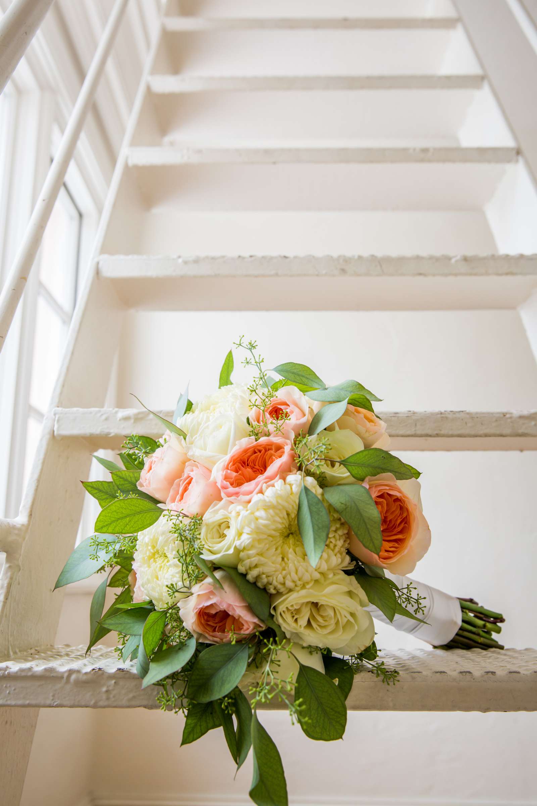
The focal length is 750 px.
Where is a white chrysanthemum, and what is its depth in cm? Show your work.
Pixel: (285, 539)
Edges: (265, 489), (305, 584)
Size in pixels = √((305 - 265)² + (584 - 489)²) = 103 px
Physical size ≈ 9.6 cm
Depth = focal length × physical size / size in pixels = 750 × 9.6 / 103 = 69.9 cm
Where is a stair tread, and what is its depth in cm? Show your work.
Pixel: (317, 155)
Edges: (127, 158), (517, 155)
Size in pixels = √((517 - 127)² + (158 - 155)²) = 390 px
Physical size ≈ 65.3 cm
Depth = focal length × physical size / size in pixels = 750 × 65.3 / 390 = 125.6 cm
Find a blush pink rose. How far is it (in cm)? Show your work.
Pixel: (396, 525)
Edges: (394, 476), (396, 573)
Size in pixels = √((396 - 394)² + (573 - 476)²) = 97 px
Physical size ≈ 9.6 cm
Depth = focal length × physical size / size in pixels = 750 × 9.6 / 97 = 74.2 cm
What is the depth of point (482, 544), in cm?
159.4
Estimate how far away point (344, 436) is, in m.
0.755
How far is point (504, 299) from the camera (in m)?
1.133
